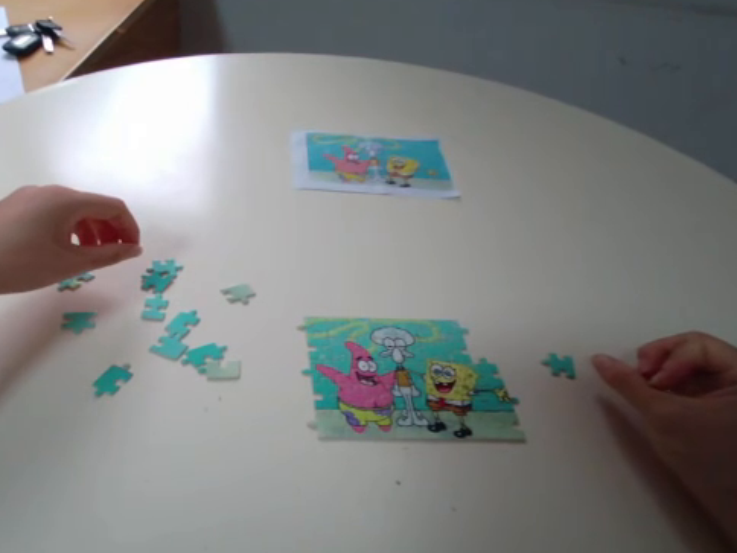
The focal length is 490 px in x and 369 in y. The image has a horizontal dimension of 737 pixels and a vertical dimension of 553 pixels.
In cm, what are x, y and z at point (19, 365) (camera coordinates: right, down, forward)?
(-19.6, 6.8, 23.7)

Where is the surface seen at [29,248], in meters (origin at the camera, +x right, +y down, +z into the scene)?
(-0.154, -0.018, 0.195)

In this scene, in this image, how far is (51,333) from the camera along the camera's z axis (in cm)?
25.6

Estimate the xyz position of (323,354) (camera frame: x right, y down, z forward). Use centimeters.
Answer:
(-2.8, 6.5, 30.5)

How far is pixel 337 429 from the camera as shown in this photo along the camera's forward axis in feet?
0.900

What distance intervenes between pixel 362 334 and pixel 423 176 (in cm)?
22.8

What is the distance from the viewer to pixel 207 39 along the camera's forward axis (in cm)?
104.5

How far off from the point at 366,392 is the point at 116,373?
5.85 inches

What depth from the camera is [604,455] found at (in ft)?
1.044

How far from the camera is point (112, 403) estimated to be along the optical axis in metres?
0.243

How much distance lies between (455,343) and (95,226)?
251mm

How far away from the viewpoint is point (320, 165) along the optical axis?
44.2 cm

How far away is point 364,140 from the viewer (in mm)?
487

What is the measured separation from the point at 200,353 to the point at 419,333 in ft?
0.472

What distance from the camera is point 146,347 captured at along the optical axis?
272mm

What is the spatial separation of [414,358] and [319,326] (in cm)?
6.4

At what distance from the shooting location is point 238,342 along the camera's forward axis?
29.5 cm
